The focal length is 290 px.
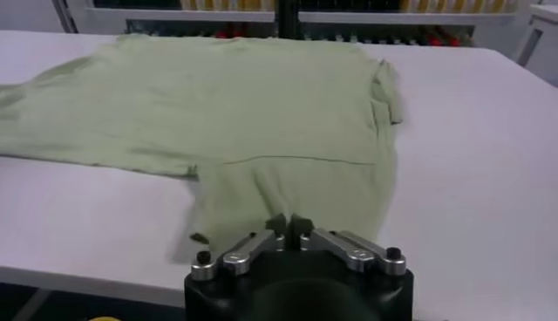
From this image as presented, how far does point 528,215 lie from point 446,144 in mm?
120

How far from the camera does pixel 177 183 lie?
325 mm

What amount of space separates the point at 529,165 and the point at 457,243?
17.6 centimetres

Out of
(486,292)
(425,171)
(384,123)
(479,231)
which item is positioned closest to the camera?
(486,292)

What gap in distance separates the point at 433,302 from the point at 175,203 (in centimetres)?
25.3

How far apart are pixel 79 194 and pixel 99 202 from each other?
2.8 centimetres

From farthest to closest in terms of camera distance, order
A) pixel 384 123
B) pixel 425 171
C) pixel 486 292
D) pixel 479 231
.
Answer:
pixel 384 123
pixel 425 171
pixel 479 231
pixel 486 292

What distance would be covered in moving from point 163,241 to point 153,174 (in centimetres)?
9.8

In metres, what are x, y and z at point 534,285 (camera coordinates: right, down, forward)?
(0.210, 0.101, 0.240)

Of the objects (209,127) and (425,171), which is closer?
(425,171)

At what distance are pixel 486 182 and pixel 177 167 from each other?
1.174 ft

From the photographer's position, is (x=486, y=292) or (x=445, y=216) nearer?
(x=486, y=292)

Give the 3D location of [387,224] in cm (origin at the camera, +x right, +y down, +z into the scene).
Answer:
(10.3, 5.9, 28.3)

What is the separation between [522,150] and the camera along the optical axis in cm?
36.9

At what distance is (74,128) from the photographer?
0.400m

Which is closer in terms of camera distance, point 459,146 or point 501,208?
point 501,208

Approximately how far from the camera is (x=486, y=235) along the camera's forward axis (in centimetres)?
27.5

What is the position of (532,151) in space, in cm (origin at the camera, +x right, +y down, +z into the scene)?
(32.1, -1.6, 36.8)

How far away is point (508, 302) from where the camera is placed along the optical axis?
22.9cm

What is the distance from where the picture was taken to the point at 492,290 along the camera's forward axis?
0.236m

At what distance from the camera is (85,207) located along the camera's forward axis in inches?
11.55

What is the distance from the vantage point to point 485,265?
9.91 inches

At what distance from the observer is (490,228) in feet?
0.923
